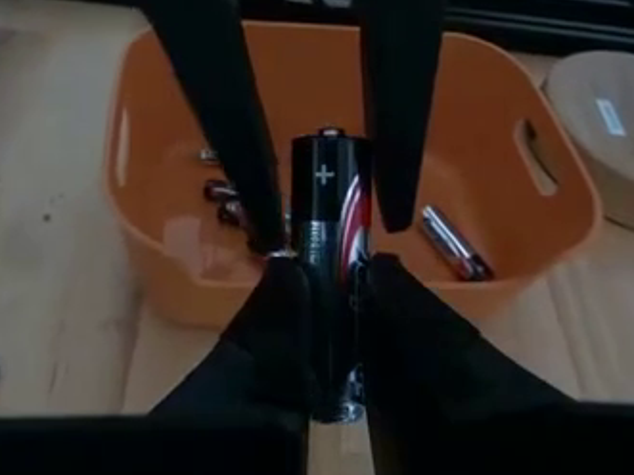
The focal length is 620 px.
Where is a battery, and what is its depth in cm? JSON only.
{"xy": [328, 198], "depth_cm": 10.5}
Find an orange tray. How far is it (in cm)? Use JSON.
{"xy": [504, 175], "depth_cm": 32.2}
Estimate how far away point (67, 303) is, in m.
0.289
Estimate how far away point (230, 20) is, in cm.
10.1
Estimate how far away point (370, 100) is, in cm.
10.5
